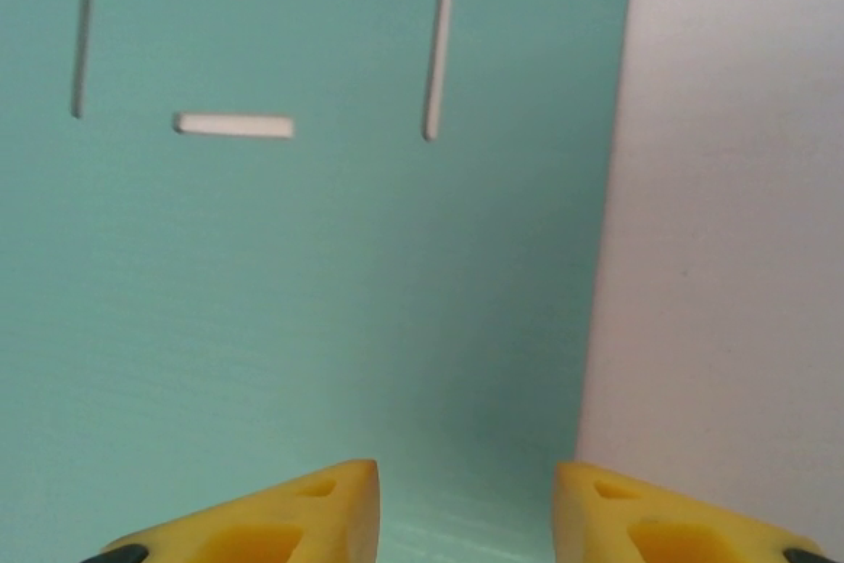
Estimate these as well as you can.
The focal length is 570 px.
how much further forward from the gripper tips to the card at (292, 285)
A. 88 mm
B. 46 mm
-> B
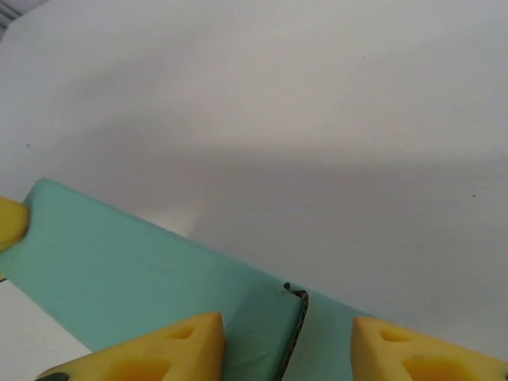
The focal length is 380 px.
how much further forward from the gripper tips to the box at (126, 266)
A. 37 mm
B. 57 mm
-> A
